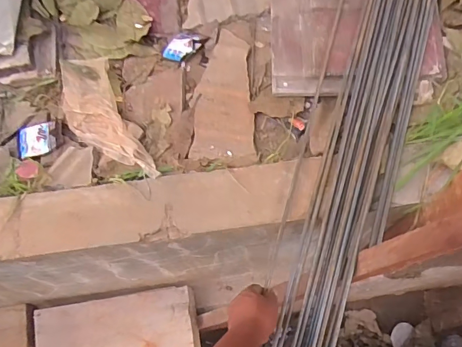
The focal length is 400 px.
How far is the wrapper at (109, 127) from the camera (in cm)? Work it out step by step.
Endpoints: (93, 59), (150, 178)
Actual size ≈ 24.7 cm
Size in pixels = √((150 − 93)² + (178 − 59)²) = 132 px
Depth = focal length × actual size ÷ size in pixels = 400 × 24.7 ÷ 132 = 74.8 cm
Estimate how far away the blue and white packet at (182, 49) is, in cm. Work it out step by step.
Endpoints: (163, 58), (202, 34)
Actual size ≈ 8.9 cm
Size in pixels = √((202 − 163)² + (58 − 34)²) = 46 px
Depth = focal length × actual size ÷ size in pixels = 400 × 8.9 ÷ 46 = 77.4 cm
